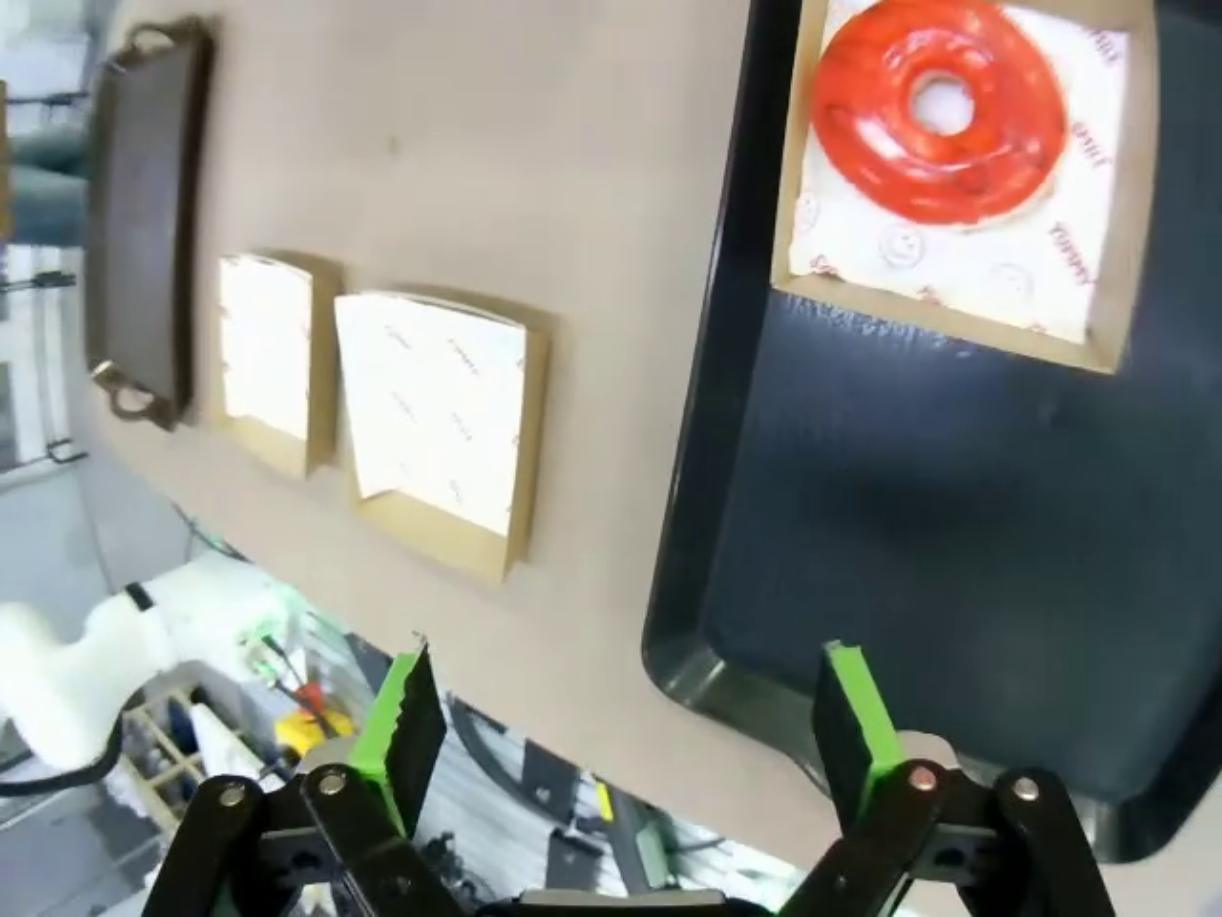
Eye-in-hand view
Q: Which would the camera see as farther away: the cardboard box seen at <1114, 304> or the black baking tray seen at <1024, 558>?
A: the black baking tray
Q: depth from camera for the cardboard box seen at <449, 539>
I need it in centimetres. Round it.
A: 41 cm
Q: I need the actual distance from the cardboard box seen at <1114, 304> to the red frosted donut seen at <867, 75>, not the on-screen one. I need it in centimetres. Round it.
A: 12 cm
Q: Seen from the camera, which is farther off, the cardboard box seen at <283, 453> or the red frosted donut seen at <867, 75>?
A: the cardboard box
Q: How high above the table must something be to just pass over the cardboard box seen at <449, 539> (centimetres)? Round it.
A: 2 cm
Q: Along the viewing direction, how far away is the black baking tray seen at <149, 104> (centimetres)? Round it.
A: 51 cm
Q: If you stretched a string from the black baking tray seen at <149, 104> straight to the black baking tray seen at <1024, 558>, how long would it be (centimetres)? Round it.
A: 80 cm
